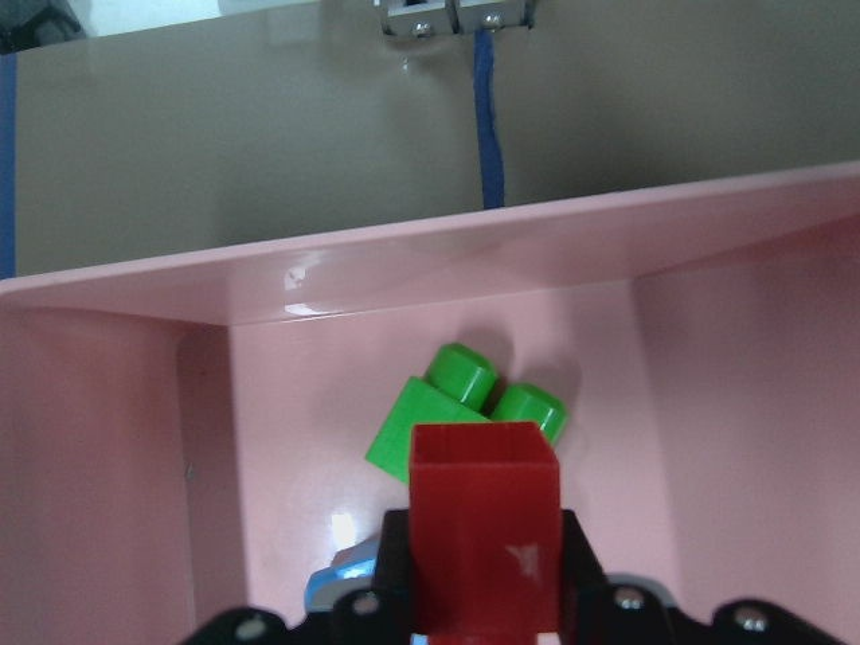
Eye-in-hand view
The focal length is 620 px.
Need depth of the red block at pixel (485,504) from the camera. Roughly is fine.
Roughly 13 cm

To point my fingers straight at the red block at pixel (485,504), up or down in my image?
Up

